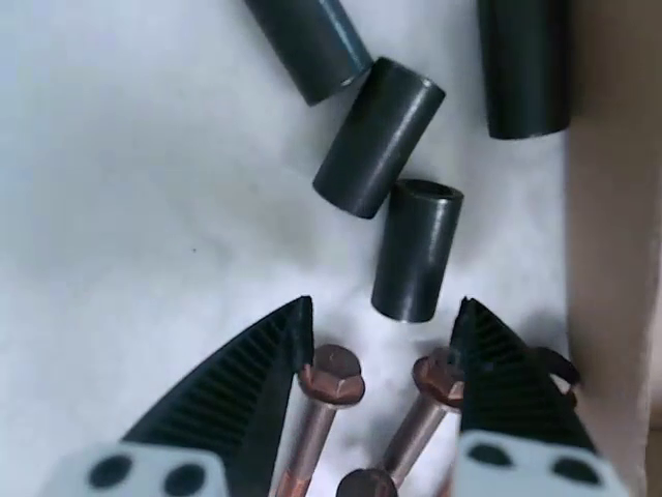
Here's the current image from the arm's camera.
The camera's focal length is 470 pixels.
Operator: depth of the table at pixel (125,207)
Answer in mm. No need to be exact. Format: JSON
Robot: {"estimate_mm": 126}
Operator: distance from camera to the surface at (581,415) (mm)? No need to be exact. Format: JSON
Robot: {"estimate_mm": 140}
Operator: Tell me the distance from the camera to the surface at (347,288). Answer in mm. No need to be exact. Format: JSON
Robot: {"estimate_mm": 136}
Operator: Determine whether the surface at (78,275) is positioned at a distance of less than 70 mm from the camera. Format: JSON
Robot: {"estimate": false}
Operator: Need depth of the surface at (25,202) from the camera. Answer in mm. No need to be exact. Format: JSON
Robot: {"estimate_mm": 125}
